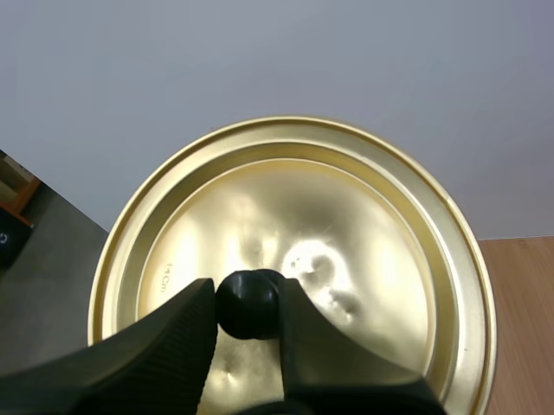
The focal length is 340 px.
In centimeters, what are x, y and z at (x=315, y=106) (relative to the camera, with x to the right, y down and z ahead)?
(3.3, -10.3, 34.7)

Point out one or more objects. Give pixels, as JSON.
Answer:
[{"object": "lid", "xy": [346, 217]}]

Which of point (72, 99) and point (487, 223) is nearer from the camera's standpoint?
point (72, 99)

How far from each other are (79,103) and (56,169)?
0.15 meters

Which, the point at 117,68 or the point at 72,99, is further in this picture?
the point at 72,99

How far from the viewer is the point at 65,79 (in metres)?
0.34

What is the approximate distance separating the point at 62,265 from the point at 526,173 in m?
2.00

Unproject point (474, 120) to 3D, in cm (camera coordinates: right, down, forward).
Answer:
(20.0, -9.0, 34.8)

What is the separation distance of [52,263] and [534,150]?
208.8 cm

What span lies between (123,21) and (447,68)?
0.950 feet

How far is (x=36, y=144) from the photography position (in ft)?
1.38

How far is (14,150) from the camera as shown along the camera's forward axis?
429 mm

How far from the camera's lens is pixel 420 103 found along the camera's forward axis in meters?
0.34

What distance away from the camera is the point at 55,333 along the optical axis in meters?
1.50

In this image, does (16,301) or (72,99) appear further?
(16,301)

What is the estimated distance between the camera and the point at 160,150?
416mm

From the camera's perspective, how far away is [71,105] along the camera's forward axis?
36.5 cm

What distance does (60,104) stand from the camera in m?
0.36
